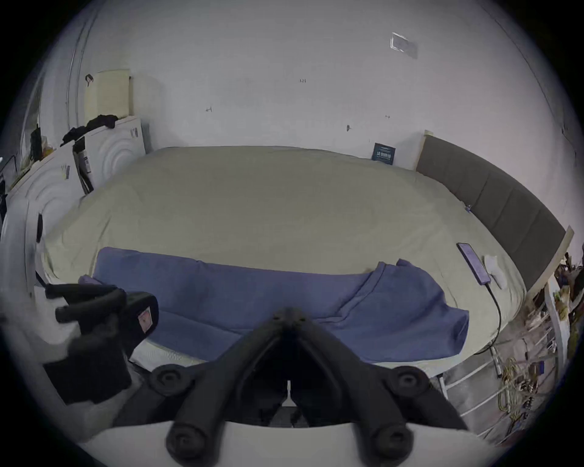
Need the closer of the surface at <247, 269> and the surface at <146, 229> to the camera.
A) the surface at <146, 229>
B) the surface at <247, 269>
B)
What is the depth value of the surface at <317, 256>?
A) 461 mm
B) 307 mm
B)
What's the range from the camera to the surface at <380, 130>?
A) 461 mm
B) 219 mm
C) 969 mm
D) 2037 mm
C)
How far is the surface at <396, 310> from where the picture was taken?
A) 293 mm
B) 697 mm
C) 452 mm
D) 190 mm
D)
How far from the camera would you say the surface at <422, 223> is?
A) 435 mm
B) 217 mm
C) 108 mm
A)
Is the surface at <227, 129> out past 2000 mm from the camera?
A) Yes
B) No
B)
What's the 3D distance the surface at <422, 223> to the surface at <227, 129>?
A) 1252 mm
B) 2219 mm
A)
